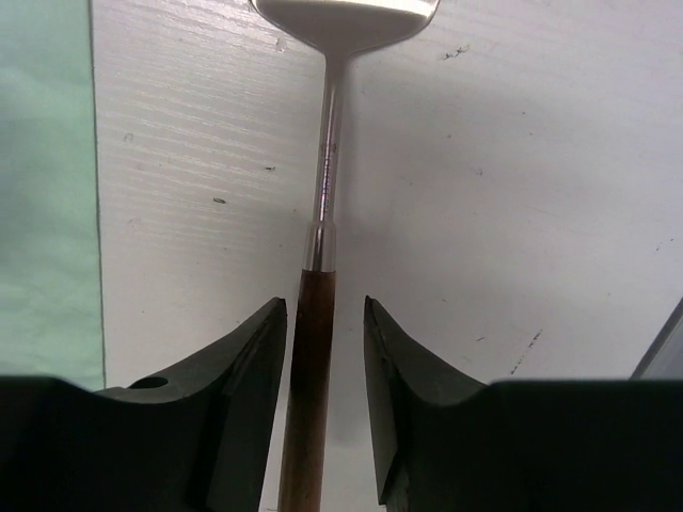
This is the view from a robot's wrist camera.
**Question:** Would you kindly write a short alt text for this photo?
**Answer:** A metal spatula with a brown handle lies on a scuffed white surface beside a pale green sheet.

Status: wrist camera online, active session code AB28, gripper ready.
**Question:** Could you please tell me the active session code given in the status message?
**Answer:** The active session code is AB28.

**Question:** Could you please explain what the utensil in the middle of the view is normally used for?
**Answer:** It is normally used for flipping, lifting or turning food while cooking.

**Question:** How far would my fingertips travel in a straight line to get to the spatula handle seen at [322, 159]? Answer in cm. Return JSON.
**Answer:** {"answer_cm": 5.2}

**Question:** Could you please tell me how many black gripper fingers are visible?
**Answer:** Two gripper fingers

